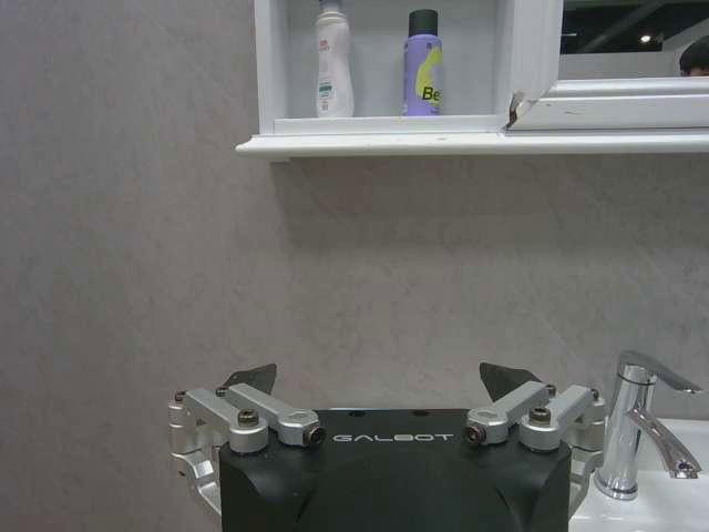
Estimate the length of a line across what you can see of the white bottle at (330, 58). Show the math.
Real span ≈ 3.4 cm
Edges: (319, 58), (348, 58)
Span in pixels = 348 − 319 = 29 px
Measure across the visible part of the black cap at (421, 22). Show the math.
Real span ≈ 3.3 cm
Edges: (409, 22), (438, 22)
Span in pixels = 438 − 409 = 29 px
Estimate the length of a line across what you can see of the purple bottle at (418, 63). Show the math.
Real span ≈ 4.2 cm
Edges: (404, 63), (441, 63)
Span in pixels = 441 − 404 = 37 px
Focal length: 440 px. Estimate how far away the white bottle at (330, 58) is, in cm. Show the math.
Distance = focal length × real span ÷ span in pixels = 440 × 3.4 ÷ 29 = 51.6 cm
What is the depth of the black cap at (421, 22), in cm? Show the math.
Distance = focal length × real span ÷ span in pixels = 440 × 3.3 ÷ 29 = 50.1 cm
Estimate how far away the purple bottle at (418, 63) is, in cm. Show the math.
Distance = focal length × real span ÷ span in pixels = 440 × 4.2 ÷ 37 = 49.9 cm
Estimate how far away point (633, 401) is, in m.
0.530
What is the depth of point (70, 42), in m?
0.609
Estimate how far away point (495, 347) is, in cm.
63.0
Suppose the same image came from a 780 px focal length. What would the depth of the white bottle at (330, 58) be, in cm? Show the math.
Distance = focal length × real span ÷ span in pixels = 780 × 3.4 ÷ 29 = 91.4 cm
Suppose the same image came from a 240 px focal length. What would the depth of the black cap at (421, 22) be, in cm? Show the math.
Distance = focal length × real span ÷ span in pixels = 240 × 3.3 ÷ 29 = 27.3 cm
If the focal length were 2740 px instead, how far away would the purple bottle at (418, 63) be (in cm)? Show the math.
Distance = focal length × real span ÷ span in pixels = 2740 × 4.2 ÷ 37 = 311.0 cm
